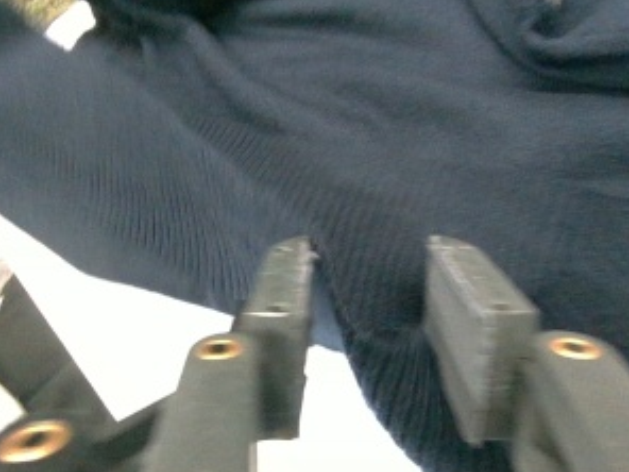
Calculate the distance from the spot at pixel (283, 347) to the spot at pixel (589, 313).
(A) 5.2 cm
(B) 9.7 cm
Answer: B
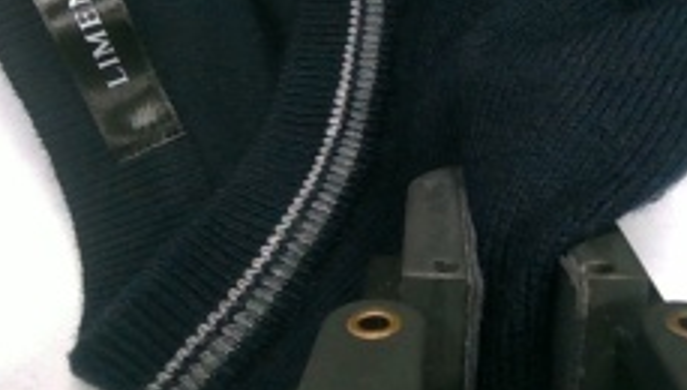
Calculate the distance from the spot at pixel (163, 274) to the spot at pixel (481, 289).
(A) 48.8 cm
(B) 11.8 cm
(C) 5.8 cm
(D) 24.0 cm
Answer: C
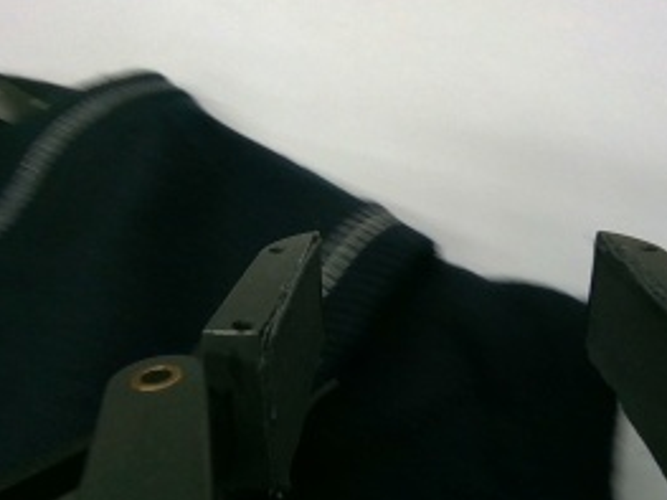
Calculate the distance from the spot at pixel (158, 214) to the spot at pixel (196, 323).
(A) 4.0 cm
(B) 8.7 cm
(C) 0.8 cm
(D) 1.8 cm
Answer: A
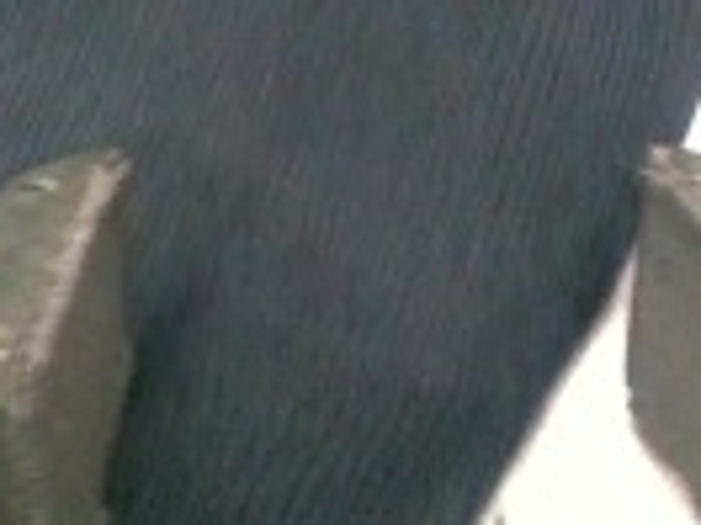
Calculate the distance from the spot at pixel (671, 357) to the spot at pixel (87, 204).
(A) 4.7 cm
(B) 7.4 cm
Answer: A
